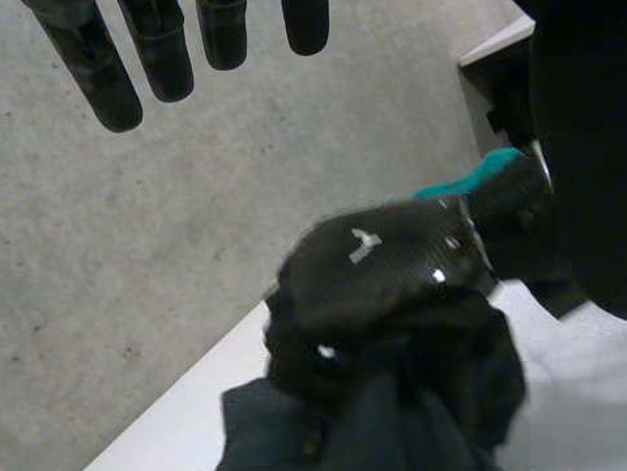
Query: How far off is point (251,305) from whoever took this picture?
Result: 84.0 cm
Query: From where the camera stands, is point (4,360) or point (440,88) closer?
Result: Point (4,360)
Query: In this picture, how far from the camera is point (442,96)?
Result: 154.3 cm
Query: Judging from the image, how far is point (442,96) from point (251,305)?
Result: 101.0 cm
